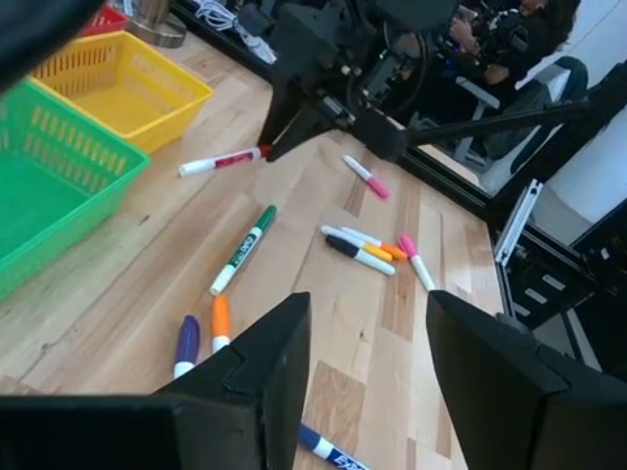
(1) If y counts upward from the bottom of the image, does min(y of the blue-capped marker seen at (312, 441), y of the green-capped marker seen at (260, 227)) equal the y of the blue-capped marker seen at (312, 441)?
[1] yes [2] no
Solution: 1
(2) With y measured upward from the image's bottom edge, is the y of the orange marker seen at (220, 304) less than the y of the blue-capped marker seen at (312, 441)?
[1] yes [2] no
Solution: 2
